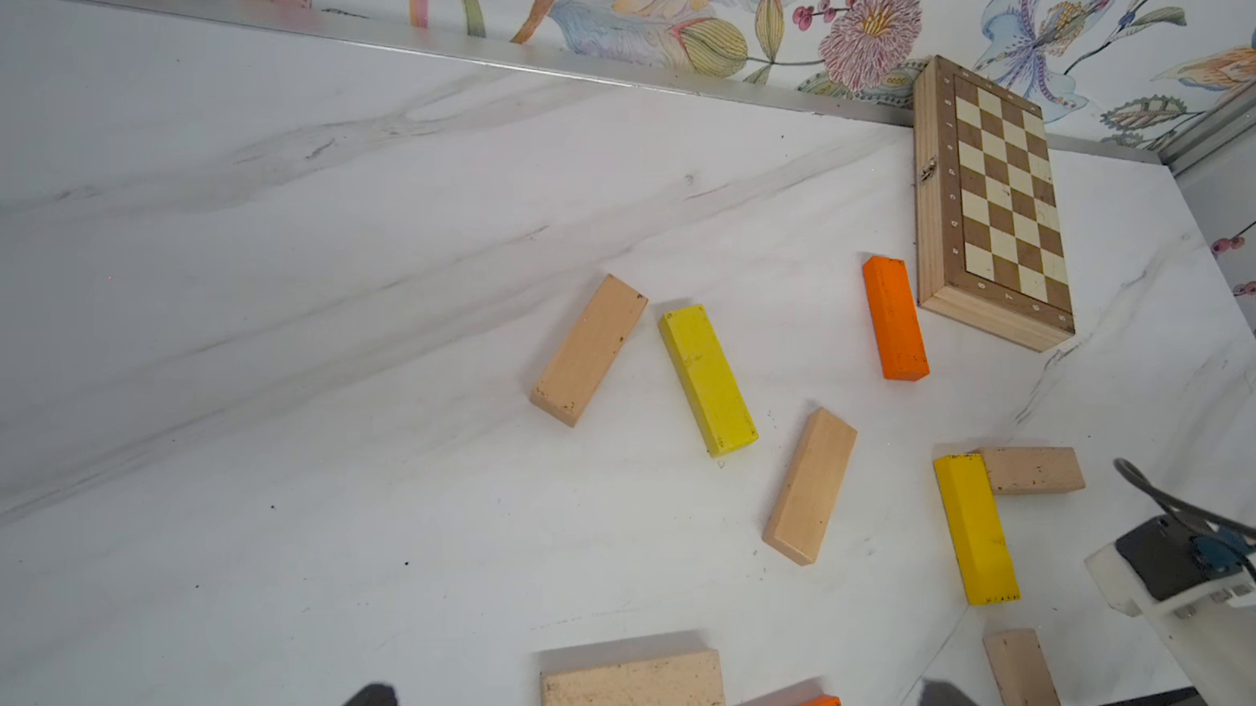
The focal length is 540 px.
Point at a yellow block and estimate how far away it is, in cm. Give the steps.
Location: (692, 341)
Opposite edges: (680, 310), (735, 449)
Span in the image = sqrt((735 - 680)^2 + (449 - 310)^2) = 149 px
Physical span: about 8.7 cm
Distance = focal length * physical span / span in the image = 540 * 8.7 / 149 = 31.5 cm
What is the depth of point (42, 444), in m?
0.235
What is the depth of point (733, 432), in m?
0.319
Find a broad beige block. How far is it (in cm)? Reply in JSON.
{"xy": [606, 702], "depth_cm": 25.3}
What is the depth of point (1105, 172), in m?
0.565
